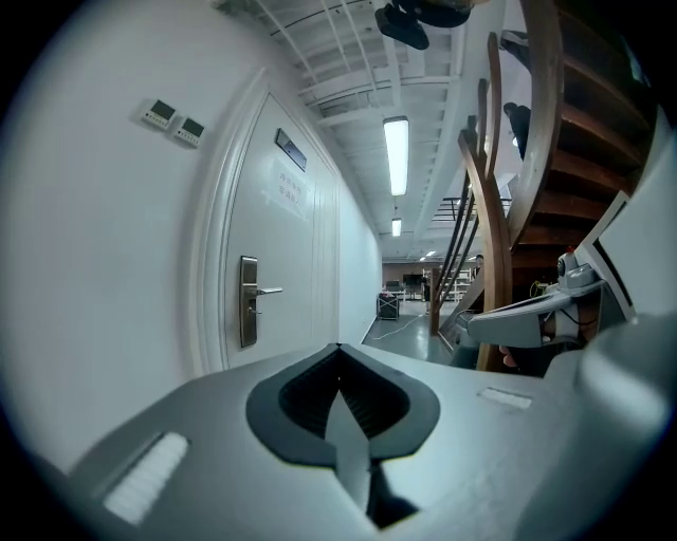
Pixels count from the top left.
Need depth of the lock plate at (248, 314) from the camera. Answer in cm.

51 cm

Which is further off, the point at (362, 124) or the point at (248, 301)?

The point at (362, 124)

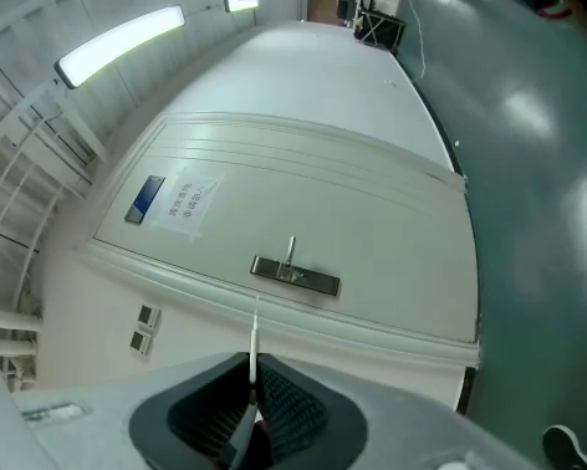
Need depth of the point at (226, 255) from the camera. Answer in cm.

67 cm

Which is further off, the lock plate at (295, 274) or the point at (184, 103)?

The point at (184, 103)

